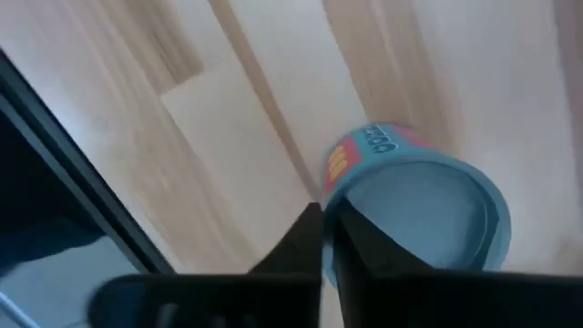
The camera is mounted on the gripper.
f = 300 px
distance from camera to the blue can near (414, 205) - 12cm
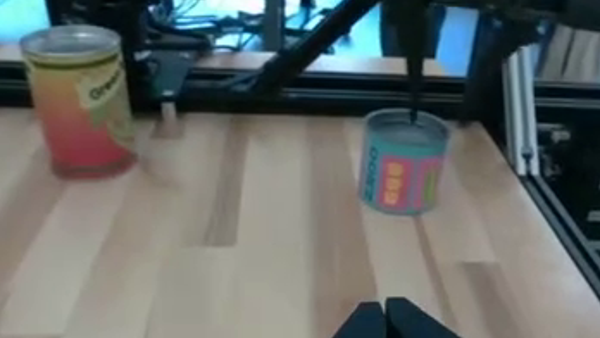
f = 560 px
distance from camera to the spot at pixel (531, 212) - 42cm
